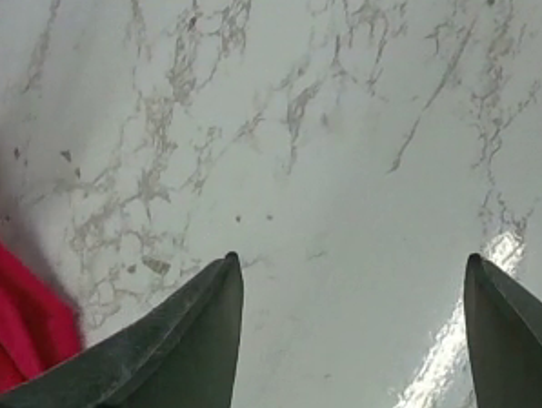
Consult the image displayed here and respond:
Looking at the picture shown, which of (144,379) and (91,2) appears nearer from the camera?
(144,379)

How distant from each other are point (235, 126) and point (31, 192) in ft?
0.653

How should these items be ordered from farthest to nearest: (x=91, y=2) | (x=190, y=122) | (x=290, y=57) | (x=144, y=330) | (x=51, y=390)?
(x=91, y=2)
(x=190, y=122)
(x=290, y=57)
(x=144, y=330)
(x=51, y=390)

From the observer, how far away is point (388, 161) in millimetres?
358

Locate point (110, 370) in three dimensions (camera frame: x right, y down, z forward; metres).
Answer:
(-0.020, 0.021, 0.094)

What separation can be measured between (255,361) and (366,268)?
0.086 m

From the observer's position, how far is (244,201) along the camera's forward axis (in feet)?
1.366

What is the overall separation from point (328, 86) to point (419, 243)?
0.341 ft

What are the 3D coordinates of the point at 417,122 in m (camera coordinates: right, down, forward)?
(0.074, -0.041, 0.351)

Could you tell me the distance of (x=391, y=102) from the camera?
362 mm

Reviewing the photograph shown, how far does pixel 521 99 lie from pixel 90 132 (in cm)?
31.1

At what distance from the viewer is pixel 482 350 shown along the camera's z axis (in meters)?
0.130

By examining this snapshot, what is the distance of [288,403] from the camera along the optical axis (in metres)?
0.380

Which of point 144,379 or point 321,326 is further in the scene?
point 321,326

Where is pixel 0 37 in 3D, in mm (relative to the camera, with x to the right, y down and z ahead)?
(-218, -136, 605)

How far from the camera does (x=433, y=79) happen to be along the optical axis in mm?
348

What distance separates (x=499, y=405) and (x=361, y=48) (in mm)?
288

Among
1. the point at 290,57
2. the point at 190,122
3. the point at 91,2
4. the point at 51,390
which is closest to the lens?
the point at 51,390

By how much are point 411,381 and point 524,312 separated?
0.783 ft

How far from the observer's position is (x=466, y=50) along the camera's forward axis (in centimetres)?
33.8

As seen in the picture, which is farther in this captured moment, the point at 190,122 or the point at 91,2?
the point at 91,2

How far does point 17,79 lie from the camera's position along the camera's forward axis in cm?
58.1

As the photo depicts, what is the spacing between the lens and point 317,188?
1.263 ft
